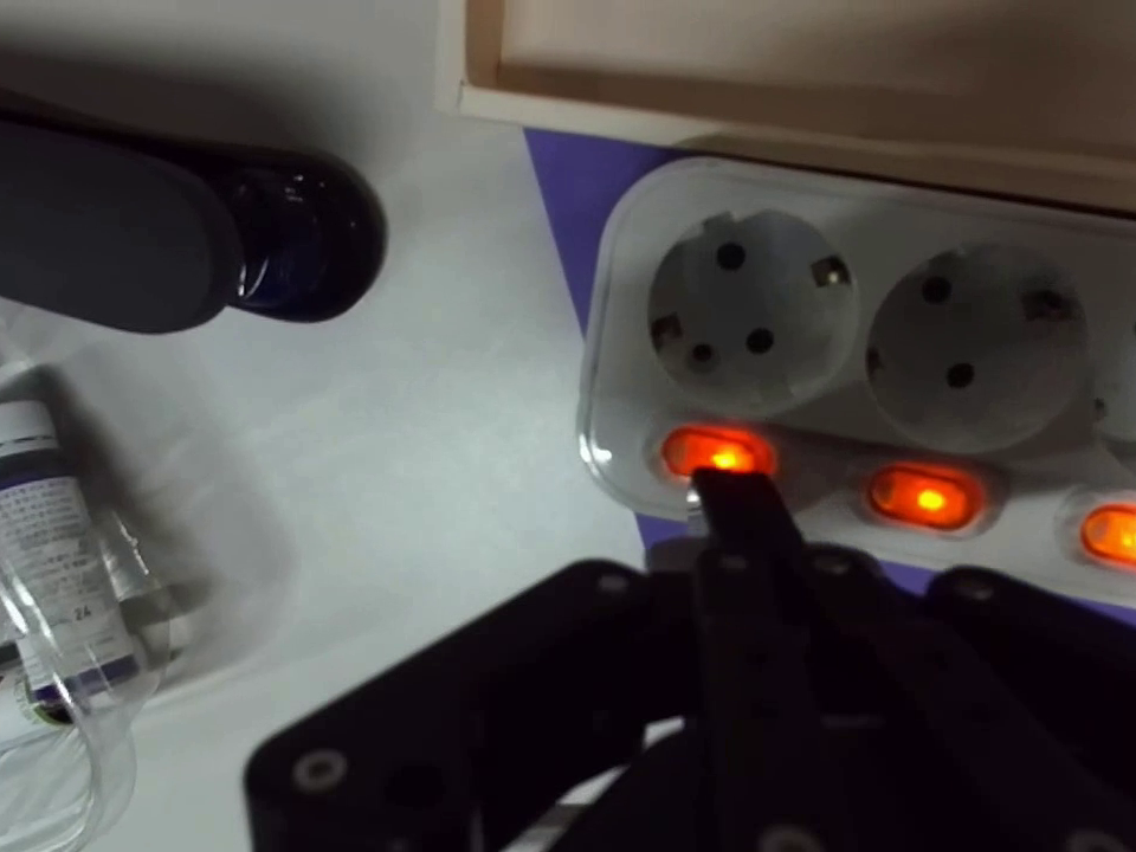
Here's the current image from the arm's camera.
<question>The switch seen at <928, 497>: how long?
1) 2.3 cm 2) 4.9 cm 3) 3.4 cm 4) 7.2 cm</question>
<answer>1</answer>
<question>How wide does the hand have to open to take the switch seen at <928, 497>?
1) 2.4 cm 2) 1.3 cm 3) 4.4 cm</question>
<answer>2</answer>
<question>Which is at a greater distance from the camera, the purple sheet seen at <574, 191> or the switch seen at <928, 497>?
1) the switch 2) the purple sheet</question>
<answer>2</answer>
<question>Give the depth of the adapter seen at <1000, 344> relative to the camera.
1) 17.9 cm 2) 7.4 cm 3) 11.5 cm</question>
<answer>1</answer>
